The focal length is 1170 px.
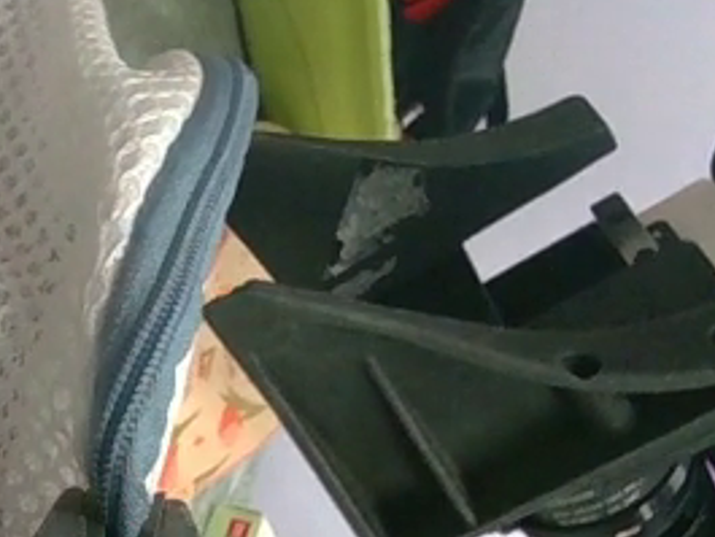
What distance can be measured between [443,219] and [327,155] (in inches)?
1.60

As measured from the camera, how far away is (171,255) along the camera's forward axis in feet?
0.47

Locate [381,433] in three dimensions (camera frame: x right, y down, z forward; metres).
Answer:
(0.005, 0.038, 0.268)

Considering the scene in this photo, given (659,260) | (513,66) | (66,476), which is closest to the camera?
(66,476)

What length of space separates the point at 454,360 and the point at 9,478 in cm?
13.2

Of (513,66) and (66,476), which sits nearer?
(66,476)

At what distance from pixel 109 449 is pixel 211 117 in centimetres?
5.0

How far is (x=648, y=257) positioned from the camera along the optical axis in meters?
0.31

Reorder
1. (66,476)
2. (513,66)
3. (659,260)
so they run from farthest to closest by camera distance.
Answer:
(513,66) > (659,260) > (66,476)

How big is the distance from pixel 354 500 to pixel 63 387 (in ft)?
0.46

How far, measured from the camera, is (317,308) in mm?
248

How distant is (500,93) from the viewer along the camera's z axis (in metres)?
0.77

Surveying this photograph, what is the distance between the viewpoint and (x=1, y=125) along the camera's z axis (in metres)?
0.16

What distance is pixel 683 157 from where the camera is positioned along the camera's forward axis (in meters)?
0.84

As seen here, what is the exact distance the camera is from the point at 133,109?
0.505ft

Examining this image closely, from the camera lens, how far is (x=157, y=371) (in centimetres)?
13.4

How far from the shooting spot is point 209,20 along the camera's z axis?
53.3cm

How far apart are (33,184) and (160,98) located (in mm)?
21

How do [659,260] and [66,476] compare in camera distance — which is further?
[659,260]

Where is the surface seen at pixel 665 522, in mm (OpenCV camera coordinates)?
(85, 72, 337)

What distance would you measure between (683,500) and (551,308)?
68mm

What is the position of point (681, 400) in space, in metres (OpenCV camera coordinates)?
(0.070, 0.030, 0.266)
